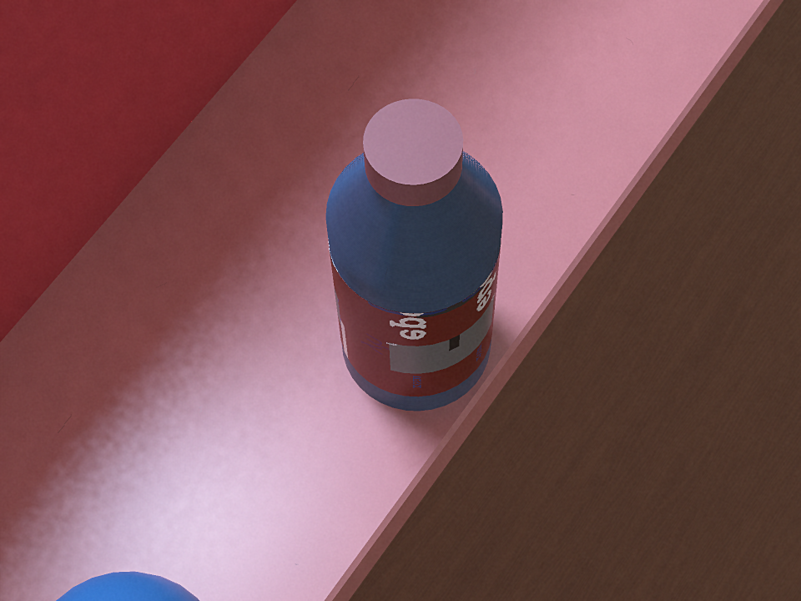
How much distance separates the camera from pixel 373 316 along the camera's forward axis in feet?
1.629

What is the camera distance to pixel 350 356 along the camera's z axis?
55.0 centimetres

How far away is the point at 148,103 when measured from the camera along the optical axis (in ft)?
1.911

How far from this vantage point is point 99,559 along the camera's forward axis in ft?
1.779

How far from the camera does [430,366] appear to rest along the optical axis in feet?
1.730

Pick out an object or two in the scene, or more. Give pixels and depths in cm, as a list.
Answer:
- bottle (415, 259): 46.5 cm

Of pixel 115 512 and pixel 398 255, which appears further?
pixel 115 512

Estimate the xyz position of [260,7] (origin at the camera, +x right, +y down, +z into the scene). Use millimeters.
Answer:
(-58, -123, 622)

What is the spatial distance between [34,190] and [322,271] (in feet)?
0.384

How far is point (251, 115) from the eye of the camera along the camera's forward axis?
62.3 cm

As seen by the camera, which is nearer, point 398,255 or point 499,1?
point 398,255

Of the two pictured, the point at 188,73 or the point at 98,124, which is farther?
the point at 188,73

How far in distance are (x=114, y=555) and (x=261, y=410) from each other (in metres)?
0.076

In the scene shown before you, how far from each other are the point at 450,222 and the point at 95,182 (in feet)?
0.590

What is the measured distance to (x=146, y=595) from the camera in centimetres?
47.7

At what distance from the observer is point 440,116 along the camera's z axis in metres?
0.448

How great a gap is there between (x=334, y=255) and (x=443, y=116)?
0.065m

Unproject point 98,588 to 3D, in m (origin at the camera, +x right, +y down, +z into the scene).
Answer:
(-0.097, 0.093, 0.479)
